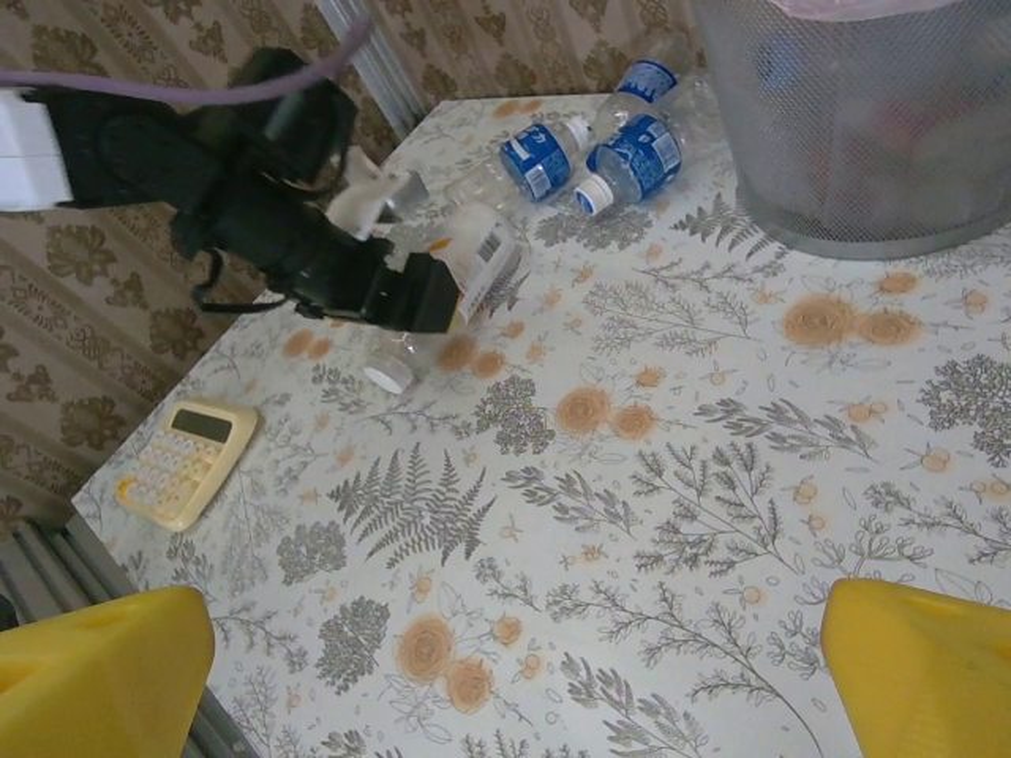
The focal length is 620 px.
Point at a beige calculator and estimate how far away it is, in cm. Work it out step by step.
Position in the image: (191, 454)
Endpoints: (147, 517), (226, 404)
Size in pixels = sqrt((226 - 147)**2 + (517 - 404)**2) = 138 px
Physical size ~ 12.3 cm
Distance = focal length * physical size / size in pixels = 620 * 12.3 / 138 = 55.3 cm
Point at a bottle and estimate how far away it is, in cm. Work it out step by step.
Position in the image: (531, 166)
Endpoints: (505, 142), (544, 199)
Size in pixels = sqrt((544 - 505)**2 + (199 - 142)**2) = 69 px
Physical size ~ 6.7 cm
Distance = focal length * physical size / size in pixels = 620 * 6.7 / 69 = 60.2 cm
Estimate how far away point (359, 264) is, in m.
0.442
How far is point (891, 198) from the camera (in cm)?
38.4
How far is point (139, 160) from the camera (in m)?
0.320
